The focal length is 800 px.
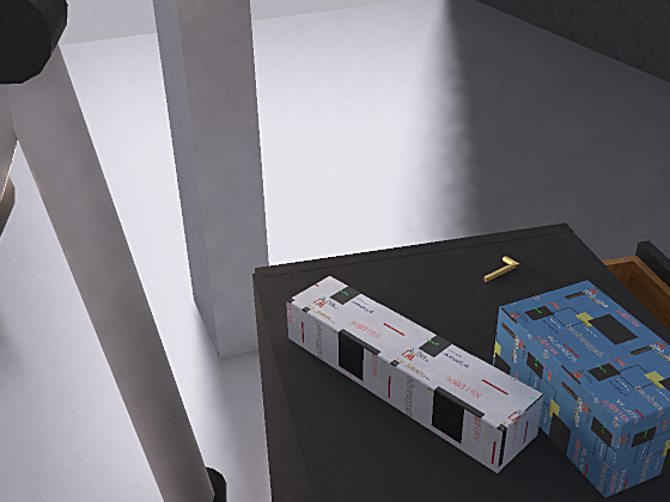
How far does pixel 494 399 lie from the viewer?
51.7 cm

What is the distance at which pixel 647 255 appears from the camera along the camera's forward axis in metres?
0.766

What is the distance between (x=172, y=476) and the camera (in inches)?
34.35

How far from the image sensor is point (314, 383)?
23.21 inches

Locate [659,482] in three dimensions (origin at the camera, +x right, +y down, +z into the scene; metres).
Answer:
(0.206, 0.147, 0.506)

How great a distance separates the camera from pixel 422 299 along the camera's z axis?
675 millimetres

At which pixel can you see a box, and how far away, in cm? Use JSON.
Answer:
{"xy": [605, 385], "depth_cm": 48.9}

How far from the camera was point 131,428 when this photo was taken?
2130 mm

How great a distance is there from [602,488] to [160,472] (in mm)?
524

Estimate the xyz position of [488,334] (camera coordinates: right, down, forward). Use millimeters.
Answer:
(122, 66, 634)

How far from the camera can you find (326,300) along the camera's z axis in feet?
2.005

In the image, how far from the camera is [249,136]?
6.649ft
